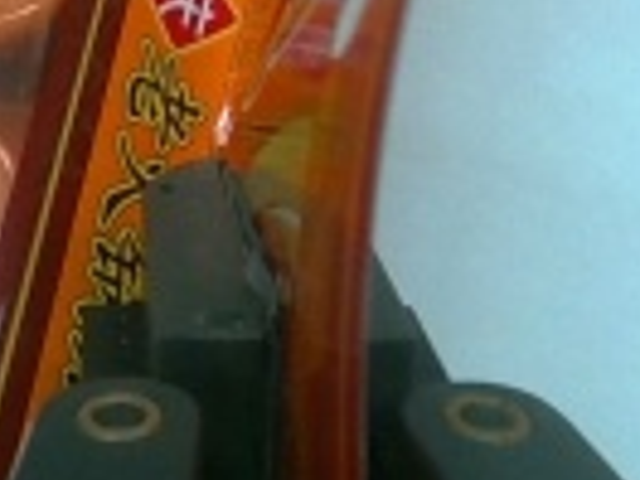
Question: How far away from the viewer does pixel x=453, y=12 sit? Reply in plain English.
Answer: From where the picture was taken, pixel x=453, y=12 is about 155 millimeters away.

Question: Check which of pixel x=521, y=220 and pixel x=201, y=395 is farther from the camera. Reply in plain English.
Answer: Out of pixel x=521, y=220 and pixel x=201, y=395, the one further from the camera is pixel x=521, y=220.

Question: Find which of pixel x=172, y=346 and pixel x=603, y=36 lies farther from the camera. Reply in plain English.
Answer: Of pixel x=172, y=346 and pixel x=603, y=36, the more distant from the viewpoint is pixel x=603, y=36.

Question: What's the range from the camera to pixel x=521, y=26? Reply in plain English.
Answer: In camera coordinates, pixel x=521, y=26 has a depth of 155 millimeters.

